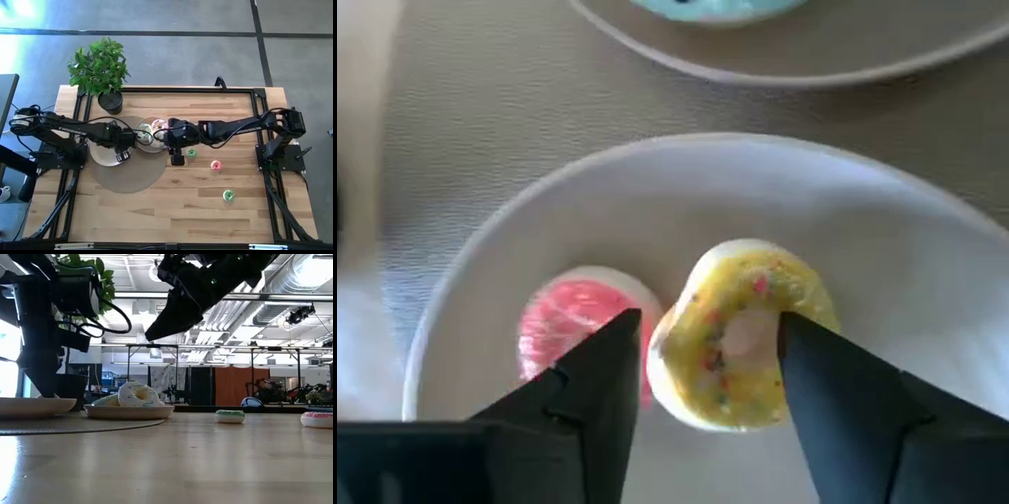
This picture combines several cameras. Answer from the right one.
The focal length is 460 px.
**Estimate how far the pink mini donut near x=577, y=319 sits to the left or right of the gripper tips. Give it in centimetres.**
3.8 centimetres to the left.

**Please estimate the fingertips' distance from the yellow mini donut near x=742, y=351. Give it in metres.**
0.007 metres.

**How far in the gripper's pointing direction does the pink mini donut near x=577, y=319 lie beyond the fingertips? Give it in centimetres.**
1.5 centimetres.

